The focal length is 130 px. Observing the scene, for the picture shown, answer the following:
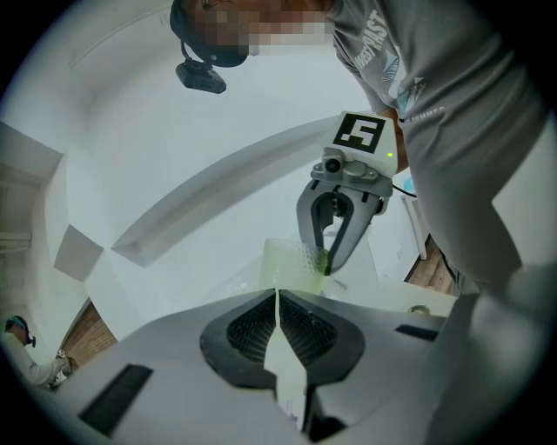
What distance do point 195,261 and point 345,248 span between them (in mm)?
689

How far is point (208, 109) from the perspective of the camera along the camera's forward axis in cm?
42.7

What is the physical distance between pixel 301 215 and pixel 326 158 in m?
0.074

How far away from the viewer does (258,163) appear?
65.7cm

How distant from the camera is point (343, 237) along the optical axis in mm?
128

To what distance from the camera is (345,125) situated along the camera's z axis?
0.126 m

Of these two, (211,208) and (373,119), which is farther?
(211,208)

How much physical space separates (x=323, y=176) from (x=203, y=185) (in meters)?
0.601

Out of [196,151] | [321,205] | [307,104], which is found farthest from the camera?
[307,104]

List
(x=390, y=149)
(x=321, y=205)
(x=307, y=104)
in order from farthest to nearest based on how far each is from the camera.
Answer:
(x=307, y=104) → (x=321, y=205) → (x=390, y=149)

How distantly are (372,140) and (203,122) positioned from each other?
2.052 feet

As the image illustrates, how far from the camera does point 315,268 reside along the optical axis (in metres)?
0.127

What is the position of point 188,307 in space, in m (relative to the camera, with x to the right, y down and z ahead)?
(-0.497, 0.462, 0.558)

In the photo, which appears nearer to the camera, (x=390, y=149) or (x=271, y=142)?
(x=390, y=149)

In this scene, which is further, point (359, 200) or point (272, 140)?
point (272, 140)

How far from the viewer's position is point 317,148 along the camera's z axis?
0.733 metres

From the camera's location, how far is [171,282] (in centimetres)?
54.5

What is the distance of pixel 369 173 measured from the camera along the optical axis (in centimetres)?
12.3

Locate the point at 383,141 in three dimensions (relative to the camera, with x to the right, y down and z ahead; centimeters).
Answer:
(10.9, -8.6, 10.3)

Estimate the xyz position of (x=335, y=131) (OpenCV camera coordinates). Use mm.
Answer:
(68, -111, 134)

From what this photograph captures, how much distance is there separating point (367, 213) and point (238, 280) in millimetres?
651

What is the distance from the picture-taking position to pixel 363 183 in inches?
5.14

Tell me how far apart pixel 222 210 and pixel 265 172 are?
0.294 m
